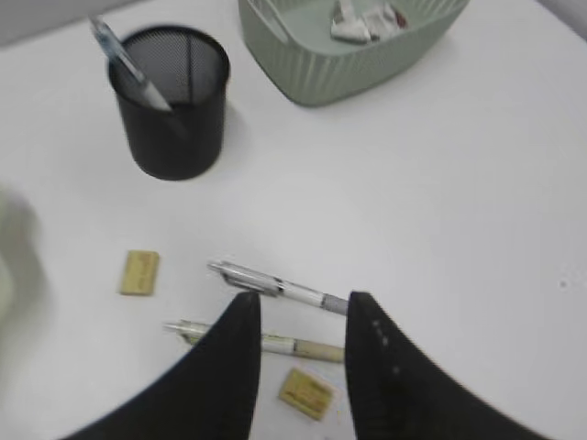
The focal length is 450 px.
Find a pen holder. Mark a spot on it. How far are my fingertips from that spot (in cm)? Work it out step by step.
Where the fingertips would meet: at (303, 336), depth ≈ 12.0 cm
Pen holder: at (175, 110), depth ≈ 29.5 cm
Forward = object depth - fingertip depth = 29.5 - 12.0 = 17.5 cm
Right of the fingertips ≈ -8.0 cm
Down from the fingertips ≈ -9.6 cm
Distance = √(forward² + right² + down²) = √(17.5² + (-8.0)² + (-9.6)²) = 21.5 cm
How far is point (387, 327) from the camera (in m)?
0.097
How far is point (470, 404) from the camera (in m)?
0.070
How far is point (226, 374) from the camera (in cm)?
7.9
